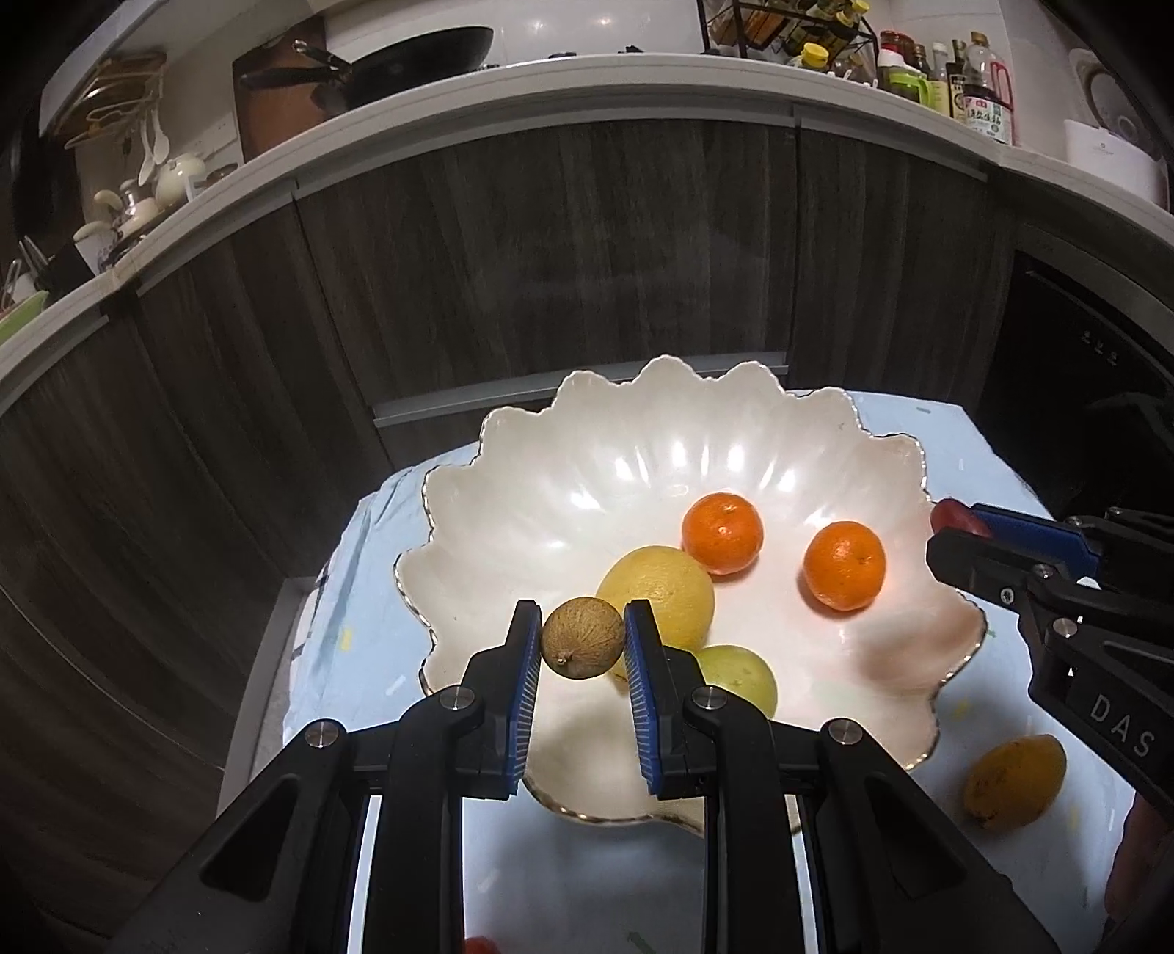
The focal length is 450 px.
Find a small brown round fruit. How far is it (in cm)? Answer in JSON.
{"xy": [582, 637], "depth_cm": 10.7}
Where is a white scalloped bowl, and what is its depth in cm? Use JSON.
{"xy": [514, 514], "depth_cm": 26.4}
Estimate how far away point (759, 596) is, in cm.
22.9
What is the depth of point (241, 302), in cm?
43.5
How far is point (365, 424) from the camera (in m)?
0.589
